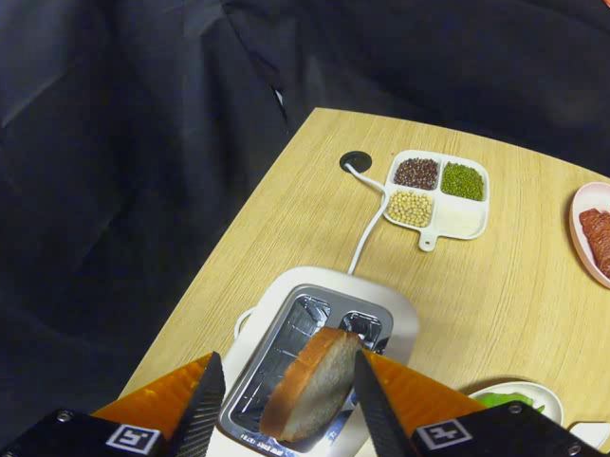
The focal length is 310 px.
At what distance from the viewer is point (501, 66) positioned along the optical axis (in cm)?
43.8

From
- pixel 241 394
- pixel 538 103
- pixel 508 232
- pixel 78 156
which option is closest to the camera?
pixel 241 394

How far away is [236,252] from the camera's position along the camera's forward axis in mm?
474

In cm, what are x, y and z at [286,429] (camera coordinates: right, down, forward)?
(-0.8, 12.6, 13.6)

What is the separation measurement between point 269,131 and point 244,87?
189 millimetres

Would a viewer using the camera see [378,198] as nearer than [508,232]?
No

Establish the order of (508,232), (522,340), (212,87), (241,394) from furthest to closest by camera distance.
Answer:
(212,87) > (508,232) > (522,340) > (241,394)

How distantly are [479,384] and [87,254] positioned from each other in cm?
86.9

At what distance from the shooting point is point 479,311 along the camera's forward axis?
33.6 cm

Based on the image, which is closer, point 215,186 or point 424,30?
point 424,30

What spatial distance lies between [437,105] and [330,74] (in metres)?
0.334

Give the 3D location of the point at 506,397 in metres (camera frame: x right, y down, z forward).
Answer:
(0.233, 0.218, 0.247)

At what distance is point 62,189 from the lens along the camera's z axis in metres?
0.566

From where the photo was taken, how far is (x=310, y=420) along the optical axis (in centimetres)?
15.0

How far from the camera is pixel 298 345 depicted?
0.216 m

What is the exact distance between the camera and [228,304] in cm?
42.2

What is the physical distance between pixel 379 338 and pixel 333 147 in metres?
0.456

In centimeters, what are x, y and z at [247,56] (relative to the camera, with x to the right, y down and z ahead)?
(-15.1, -54.1, 72.1)

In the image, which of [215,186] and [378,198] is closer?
[378,198]

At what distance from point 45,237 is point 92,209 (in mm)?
154

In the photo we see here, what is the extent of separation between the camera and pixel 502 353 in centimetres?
29.6

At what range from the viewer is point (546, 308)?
30.8 centimetres

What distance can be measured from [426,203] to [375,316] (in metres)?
0.278
